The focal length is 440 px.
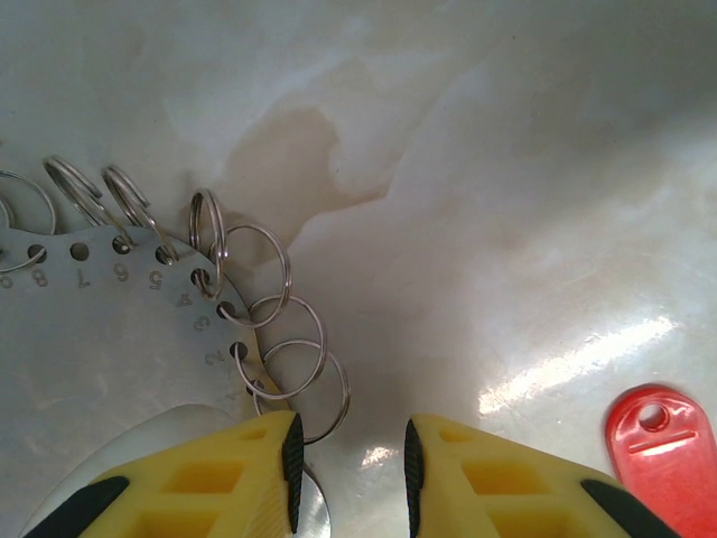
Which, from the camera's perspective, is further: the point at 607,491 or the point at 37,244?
the point at 37,244

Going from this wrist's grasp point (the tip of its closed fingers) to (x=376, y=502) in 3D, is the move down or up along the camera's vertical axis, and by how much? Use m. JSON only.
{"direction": "down", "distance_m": 0.022}

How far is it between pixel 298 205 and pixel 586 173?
6.3 cm

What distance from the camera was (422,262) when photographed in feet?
0.32

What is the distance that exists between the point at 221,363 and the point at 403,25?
8.5cm

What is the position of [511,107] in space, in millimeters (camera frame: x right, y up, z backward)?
(34, 35, -93)

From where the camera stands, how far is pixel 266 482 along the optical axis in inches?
2.52

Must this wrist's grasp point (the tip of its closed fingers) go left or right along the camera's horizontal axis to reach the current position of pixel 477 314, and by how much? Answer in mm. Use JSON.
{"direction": "right", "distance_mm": 28}

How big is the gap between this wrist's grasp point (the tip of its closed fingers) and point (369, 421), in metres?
0.01

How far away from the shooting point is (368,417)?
0.344 ft

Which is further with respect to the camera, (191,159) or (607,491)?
(191,159)

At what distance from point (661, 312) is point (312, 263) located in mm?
79

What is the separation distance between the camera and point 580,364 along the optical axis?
10.1cm

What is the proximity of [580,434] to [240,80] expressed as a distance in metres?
0.11

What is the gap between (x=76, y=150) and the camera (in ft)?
0.32

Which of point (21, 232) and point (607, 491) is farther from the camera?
point (21, 232)

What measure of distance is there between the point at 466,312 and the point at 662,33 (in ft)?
0.23

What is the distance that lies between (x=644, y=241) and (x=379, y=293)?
0.06 metres

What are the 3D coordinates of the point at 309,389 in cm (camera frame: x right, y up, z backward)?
(-1.0, -2.8, -10.4)

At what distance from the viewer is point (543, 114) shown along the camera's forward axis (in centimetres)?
9.3

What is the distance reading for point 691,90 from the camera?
0.09 metres

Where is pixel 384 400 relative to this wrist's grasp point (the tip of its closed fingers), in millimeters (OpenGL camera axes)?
(7, 4, -10)

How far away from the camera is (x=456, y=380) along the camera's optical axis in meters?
0.10

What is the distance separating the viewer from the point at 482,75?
0.302 feet

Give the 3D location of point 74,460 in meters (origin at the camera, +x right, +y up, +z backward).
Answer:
(-0.070, -0.047, -0.110)
